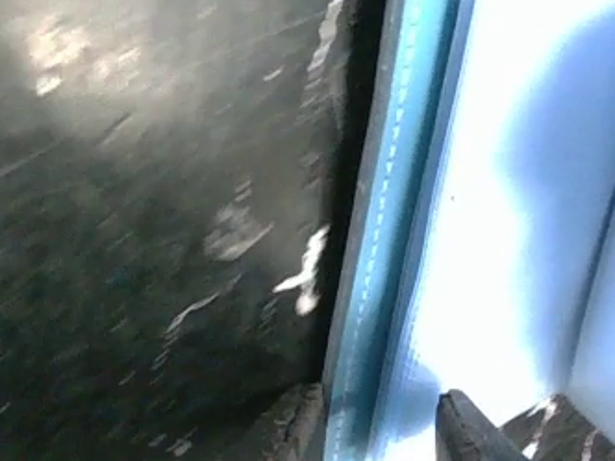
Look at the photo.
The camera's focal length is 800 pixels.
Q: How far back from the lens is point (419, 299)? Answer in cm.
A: Approximately 14.5 cm
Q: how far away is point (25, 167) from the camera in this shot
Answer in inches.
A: Approximately 3.8 in
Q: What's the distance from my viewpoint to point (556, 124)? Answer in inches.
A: Approximately 5.7 in
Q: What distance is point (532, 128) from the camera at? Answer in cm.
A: Approximately 14.2 cm
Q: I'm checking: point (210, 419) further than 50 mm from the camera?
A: Yes
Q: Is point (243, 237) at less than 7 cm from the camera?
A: No
